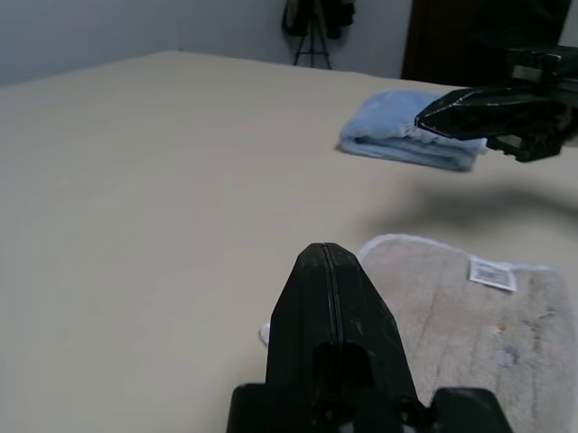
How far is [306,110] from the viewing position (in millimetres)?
582

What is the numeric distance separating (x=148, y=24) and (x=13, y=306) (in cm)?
120.8

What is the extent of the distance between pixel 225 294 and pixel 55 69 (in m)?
0.986

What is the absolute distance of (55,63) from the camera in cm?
92.4

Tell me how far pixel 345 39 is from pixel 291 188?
2.301m

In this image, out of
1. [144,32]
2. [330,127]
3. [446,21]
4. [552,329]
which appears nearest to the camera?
[552,329]

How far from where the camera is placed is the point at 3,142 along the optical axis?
511mm

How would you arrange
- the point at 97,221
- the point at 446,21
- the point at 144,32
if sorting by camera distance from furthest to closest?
1. the point at 446,21
2. the point at 144,32
3. the point at 97,221

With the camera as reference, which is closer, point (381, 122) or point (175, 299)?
point (175, 299)

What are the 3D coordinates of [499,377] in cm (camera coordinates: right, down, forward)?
(9.8, 7.3, 16.4)

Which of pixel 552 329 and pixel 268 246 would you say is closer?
pixel 552 329

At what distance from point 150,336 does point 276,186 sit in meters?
0.204

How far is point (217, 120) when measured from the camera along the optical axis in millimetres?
557

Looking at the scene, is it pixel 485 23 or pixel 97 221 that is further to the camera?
pixel 485 23

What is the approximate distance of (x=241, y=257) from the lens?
289 millimetres

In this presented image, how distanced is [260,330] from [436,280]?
114 mm

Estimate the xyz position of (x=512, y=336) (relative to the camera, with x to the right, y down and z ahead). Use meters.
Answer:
(0.114, 0.060, 0.181)

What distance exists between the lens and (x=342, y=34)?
2320 mm

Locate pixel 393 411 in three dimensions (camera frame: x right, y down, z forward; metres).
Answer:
(0.018, 0.033, 0.061)

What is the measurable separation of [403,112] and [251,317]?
316mm

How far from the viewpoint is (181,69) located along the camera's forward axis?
866mm

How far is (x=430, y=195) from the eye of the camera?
36.0 centimetres

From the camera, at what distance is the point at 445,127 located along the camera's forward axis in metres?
0.215
